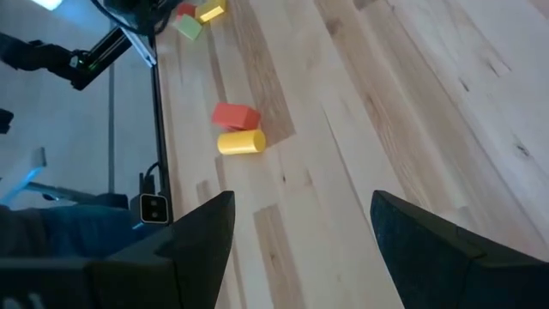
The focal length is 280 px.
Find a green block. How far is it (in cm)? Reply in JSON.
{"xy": [190, 27], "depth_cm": 50.3}
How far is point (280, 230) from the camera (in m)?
0.333
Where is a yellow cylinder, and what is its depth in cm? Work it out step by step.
Location: (244, 142)
Opposite edges: (217, 145), (265, 140)
Apparent span = sqrt((265 - 217)^2 + (145 - 140)^2) = 48 px
True span ≈ 6.7 cm
Distance = focal length * true span / apparent span = 280 * 6.7 / 48 = 39.1 cm
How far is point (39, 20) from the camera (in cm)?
356.1
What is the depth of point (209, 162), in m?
0.420
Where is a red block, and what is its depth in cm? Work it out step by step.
Location: (237, 117)
Opposite edges: (213, 114), (259, 120)
Apparent span = sqrt((259 - 213)^2 + (120 - 114)^2) = 46 px
True span ≈ 6.7 cm
Distance = focal length * true span / apparent span = 280 * 6.7 / 46 = 40.8 cm
